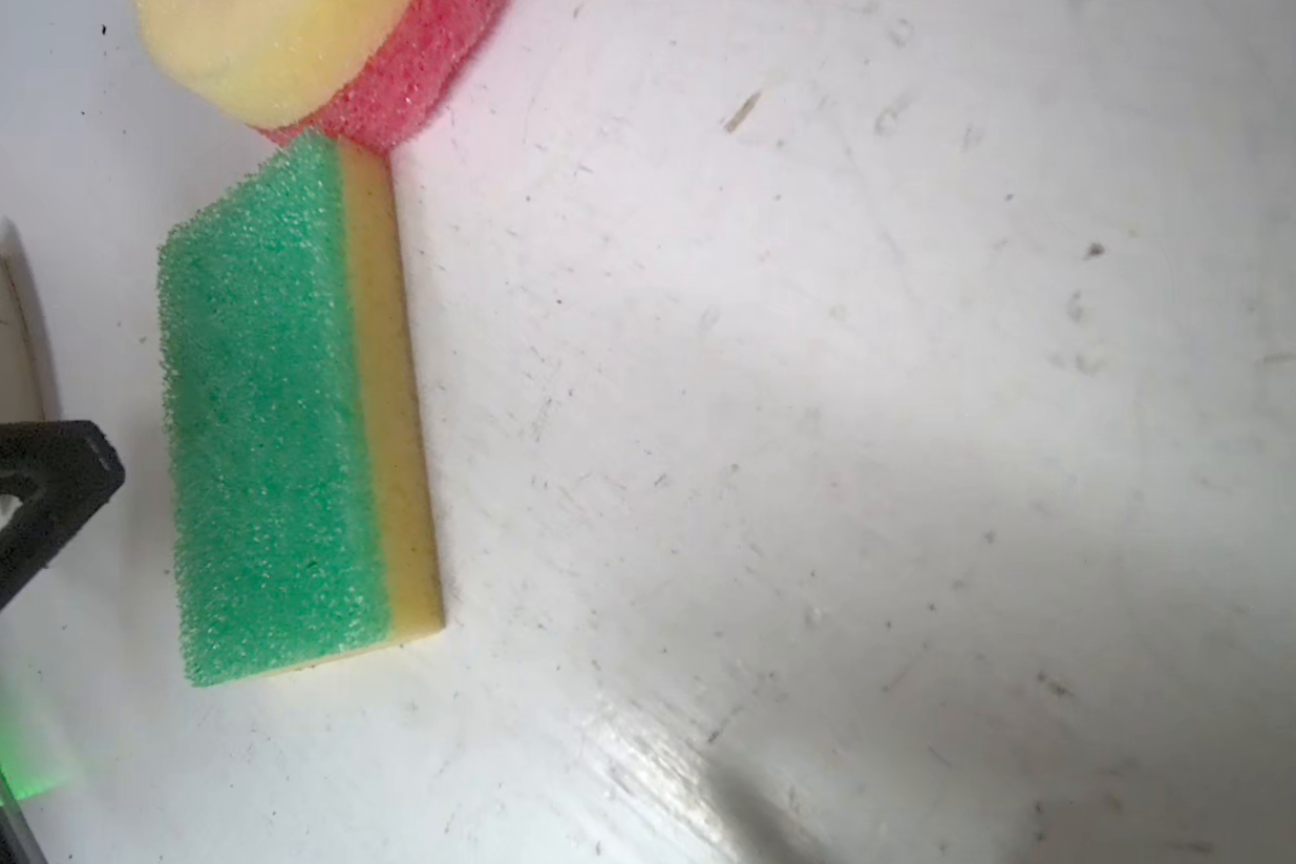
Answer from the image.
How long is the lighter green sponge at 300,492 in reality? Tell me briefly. The real-world length of the lighter green sponge at 300,492 comes to approximately 0.114 m.
